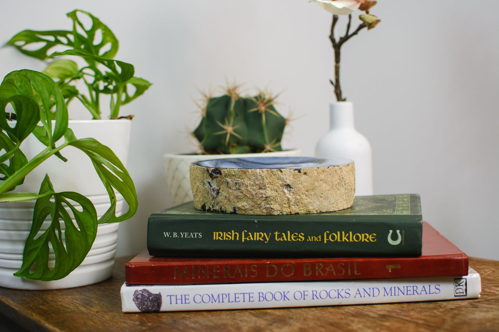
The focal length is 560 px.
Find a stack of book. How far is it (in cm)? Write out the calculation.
Pixel: (295, 259)
Edges: (125, 264), (465, 254)
Apparent size = √((465 - 125)² + (264 - 254)²) = 340 px
Real size ≈ 26.3 cm
Distance = focal length × real size / apparent size = 560 × 26.3 / 340 = 43.3 cm
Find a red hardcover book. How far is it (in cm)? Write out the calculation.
Pixel: (299, 269)
Edges: (124, 274), (466, 259)
Apparent size = √((466 - 124)² + (274 - 259)²) = 342 px
Real size ≈ 26.5 cm
Distance = focal length × real size / apparent size = 560 × 26.5 / 342 = 43.4 cm
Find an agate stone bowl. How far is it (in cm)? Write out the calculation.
Pixel: (273, 185)
Edges: (191, 185), (354, 185)
Apparent size = 354 - 191 = 163 px
Real size ≈ 12.9 cm
Distance = focal length × real size / apparent size = 560 × 12.9 / 163 = 44.3 cm
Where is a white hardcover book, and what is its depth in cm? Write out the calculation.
Pixel: (296, 292)
Edges: (121, 300), (480, 288)
Apparent size = √((480 - 121)² + (300 - 288)²) = 359 px
Real size ≈ 27.9 cm
Distance = focal length × real size / apparent size = 560 × 27.9 / 359 = 43.5 cm
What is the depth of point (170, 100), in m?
0.69
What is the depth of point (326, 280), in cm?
43.6
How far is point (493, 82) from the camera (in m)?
0.69
